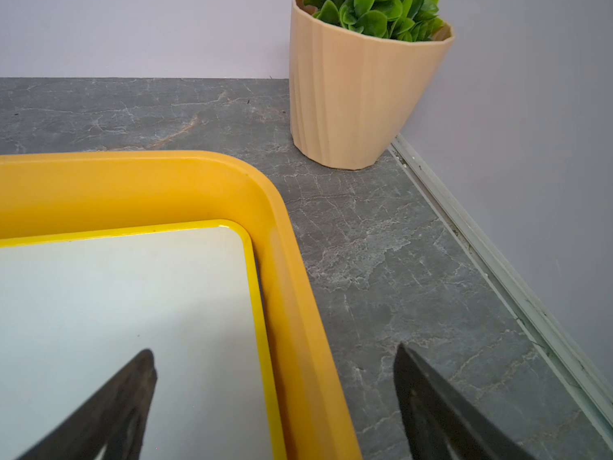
What's the planar correction from the current tool axis to the potted plant at (x=362, y=79)? No need to be exact.
right by 67 mm, up by 79 mm

To center the orange-yellow storage box at (x=93, y=186) on the gripper's axis, what sideways and vertical motion is required? No need to be exact.
left by 110 mm, up by 27 mm

The distance from the gripper fingertips to the whiteboard at (x=50, y=334) is what? No need to be exact.
114 mm

After going 80 mm forward, am I still short of the potted plant at (x=362, y=79)? (Y/N)
Y

